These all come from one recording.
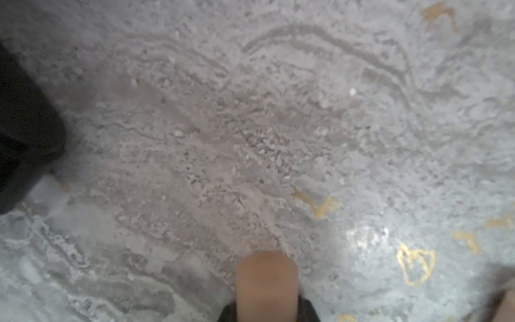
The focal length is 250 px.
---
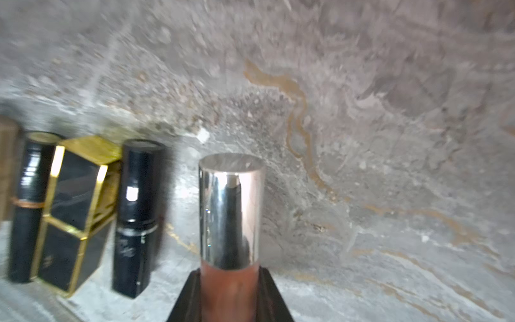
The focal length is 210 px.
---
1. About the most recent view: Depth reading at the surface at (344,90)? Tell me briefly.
Around 0.10 meters.
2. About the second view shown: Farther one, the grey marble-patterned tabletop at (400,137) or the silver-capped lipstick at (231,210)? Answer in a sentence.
That's the grey marble-patterned tabletop.
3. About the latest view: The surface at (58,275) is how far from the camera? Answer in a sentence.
It's 0.10 meters away.
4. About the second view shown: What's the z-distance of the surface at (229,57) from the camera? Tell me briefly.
0.10 meters, roughly.
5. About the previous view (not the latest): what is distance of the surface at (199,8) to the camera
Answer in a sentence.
It's about 0.07 meters away.
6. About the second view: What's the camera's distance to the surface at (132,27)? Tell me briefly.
Estimated at 0.09 meters.
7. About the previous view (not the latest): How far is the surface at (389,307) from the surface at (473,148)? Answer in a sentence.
My estimate is 0.06 meters.
